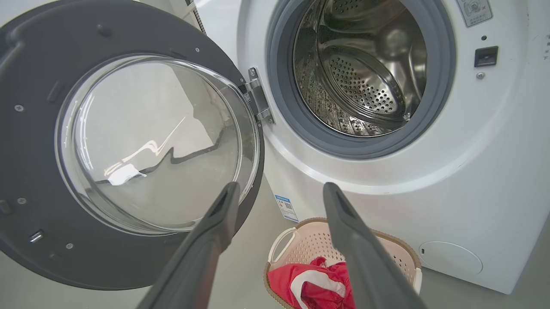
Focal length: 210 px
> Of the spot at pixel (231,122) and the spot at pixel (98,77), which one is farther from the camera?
spot at pixel (231,122)
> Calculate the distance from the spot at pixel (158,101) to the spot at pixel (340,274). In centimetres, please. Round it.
45
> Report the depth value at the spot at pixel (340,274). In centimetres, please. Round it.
41
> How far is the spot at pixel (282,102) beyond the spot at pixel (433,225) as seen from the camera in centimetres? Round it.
10
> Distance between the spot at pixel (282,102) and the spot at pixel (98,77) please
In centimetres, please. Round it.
31
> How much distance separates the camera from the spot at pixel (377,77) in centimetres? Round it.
55
